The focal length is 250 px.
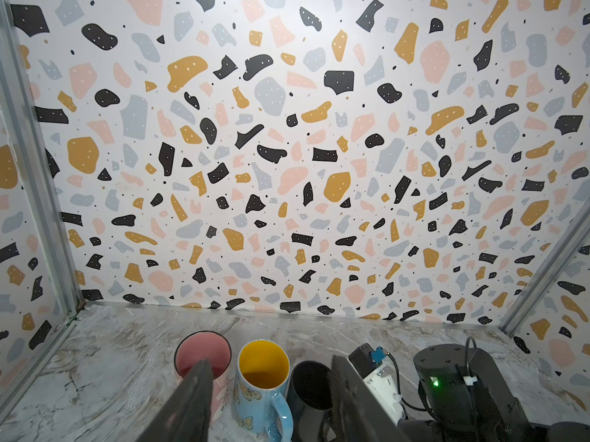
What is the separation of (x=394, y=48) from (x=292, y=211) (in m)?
0.334

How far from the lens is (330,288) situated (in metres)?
0.669

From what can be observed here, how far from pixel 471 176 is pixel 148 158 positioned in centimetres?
68.9

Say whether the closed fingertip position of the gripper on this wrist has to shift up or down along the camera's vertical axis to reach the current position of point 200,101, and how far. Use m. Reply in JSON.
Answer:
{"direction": "up", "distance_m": 0.254}

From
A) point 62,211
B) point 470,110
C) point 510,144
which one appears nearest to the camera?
point 62,211

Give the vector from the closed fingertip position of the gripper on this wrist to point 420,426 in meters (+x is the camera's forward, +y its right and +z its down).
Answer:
(0.202, 0.155, 0.169)

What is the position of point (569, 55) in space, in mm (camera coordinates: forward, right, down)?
(531, 506, -287)

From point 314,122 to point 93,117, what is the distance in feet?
1.314

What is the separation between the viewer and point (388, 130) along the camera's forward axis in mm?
528

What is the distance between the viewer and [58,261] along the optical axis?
476mm

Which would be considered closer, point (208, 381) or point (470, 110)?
point (208, 381)

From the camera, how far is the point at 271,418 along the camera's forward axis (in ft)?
1.252

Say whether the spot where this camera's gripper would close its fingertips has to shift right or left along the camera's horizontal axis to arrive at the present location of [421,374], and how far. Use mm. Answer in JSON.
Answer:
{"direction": "right", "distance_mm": 144}

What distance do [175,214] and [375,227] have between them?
0.459 metres

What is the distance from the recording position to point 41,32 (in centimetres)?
35.9

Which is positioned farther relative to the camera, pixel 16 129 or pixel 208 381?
pixel 16 129

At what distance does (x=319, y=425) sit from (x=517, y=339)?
74.5 cm

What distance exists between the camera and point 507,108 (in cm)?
55.2

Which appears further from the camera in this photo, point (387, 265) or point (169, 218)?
point (387, 265)

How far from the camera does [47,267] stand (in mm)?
472

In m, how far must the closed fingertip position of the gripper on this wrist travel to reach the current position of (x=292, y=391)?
0.347

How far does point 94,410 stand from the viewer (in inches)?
14.34

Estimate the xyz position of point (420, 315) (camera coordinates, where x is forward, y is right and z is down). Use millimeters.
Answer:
(752, 363, 259)

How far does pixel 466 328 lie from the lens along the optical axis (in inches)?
29.69

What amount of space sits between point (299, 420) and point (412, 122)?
54.7cm

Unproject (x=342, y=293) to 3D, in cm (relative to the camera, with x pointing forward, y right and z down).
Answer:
(67.9, 12.3, 18.5)

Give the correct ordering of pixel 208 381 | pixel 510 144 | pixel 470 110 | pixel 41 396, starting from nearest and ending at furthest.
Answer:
pixel 208 381 < pixel 41 396 < pixel 470 110 < pixel 510 144
